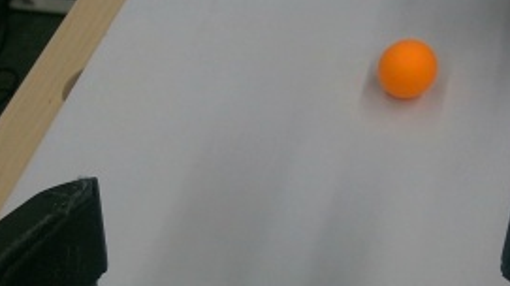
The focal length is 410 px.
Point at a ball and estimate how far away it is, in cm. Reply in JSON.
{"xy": [409, 68], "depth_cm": 27.3}
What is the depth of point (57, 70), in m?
0.443
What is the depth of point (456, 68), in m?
0.305
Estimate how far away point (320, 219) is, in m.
0.279
